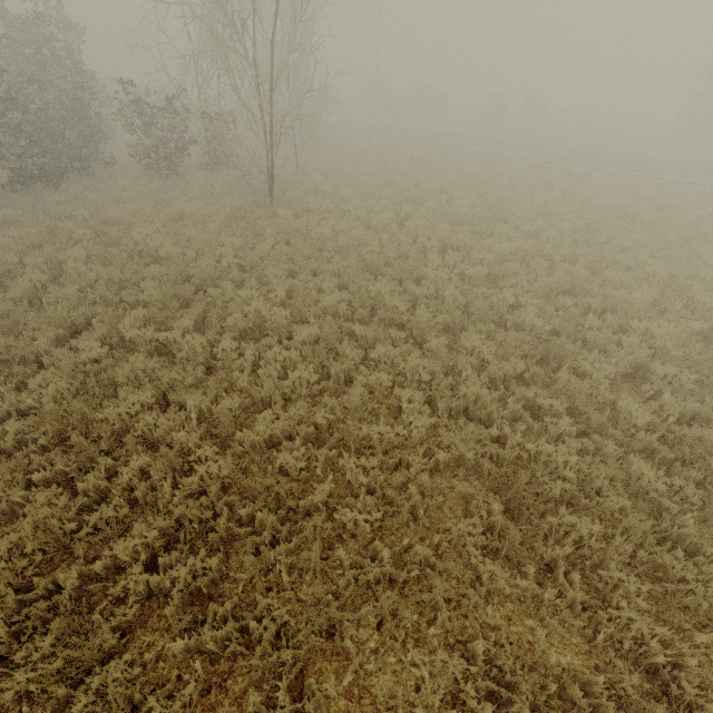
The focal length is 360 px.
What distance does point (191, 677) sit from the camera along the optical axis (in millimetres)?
3490

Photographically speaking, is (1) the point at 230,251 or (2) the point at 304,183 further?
(2) the point at 304,183

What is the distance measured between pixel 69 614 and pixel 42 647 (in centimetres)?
32

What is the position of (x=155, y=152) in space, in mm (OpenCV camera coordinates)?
(-9492, -9650, 16828)

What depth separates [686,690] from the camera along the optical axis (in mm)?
3133

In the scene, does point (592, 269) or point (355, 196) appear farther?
point (355, 196)

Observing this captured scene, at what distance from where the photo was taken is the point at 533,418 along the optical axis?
614 cm

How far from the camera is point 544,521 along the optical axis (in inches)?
185

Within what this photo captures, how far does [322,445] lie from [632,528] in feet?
13.6

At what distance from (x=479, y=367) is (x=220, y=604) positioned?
5735mm

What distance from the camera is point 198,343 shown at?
271 inches

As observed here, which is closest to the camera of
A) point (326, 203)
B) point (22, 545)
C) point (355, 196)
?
point (22, 545)

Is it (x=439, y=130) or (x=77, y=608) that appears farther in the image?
(x=439, y=130)

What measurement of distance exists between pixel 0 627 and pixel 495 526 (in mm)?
5373

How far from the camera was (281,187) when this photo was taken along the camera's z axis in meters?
16.1

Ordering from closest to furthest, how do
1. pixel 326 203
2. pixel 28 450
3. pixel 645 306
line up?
pixel 28 450, pixel 645 306, pixel 326 203

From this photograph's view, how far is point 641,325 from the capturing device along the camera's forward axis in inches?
293

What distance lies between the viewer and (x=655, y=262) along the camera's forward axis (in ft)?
34.3

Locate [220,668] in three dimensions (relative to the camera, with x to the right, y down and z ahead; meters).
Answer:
(-1.35, 3.08, 3.51)

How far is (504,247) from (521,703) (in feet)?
33.8

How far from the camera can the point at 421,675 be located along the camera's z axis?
3521 millimetres

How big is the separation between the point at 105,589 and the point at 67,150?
66.2 feet
